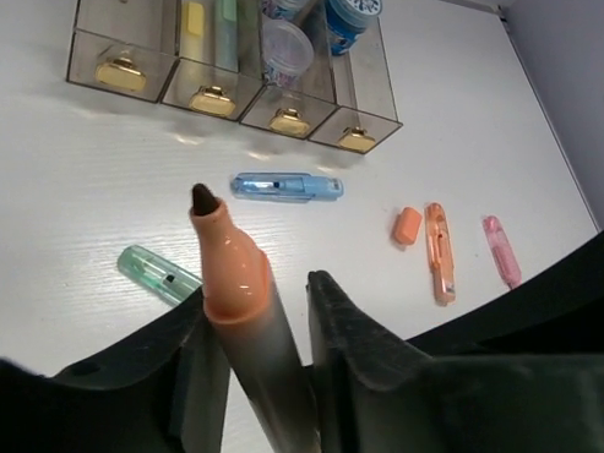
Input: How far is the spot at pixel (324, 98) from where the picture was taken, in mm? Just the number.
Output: 480
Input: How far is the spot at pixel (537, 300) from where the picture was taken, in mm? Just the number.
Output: 152
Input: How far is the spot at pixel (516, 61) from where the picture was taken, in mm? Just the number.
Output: 831
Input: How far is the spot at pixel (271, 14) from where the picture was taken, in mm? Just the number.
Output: 510
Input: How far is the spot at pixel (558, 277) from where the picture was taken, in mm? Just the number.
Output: 154
